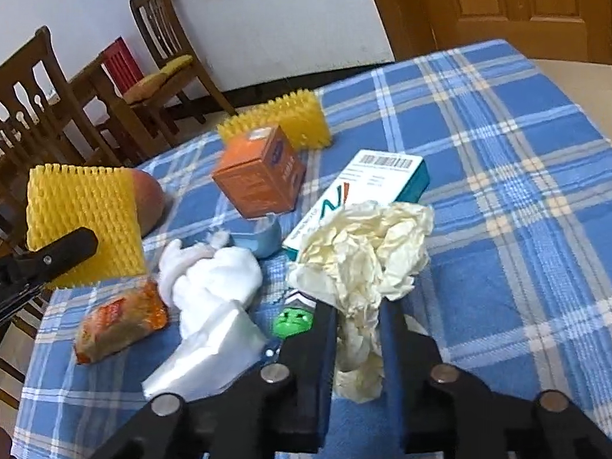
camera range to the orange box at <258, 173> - 22.8 cm
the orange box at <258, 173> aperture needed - 5.9 cm
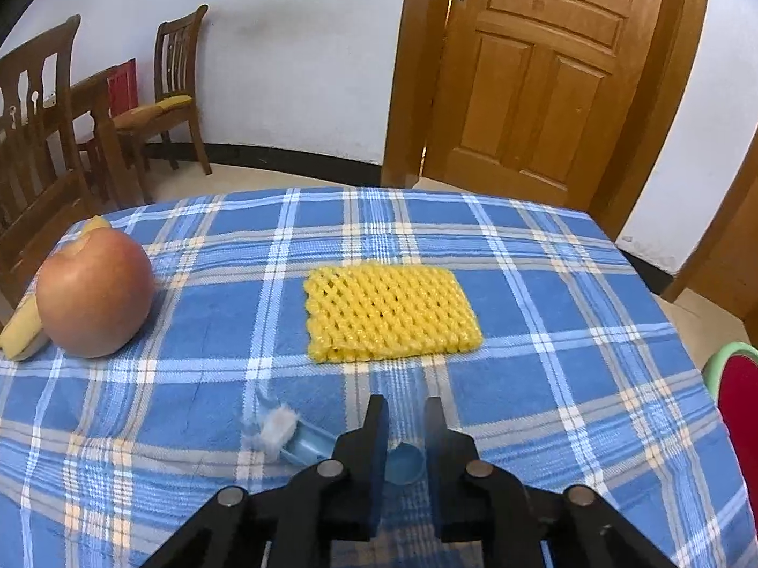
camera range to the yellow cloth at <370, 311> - 15.9 cm
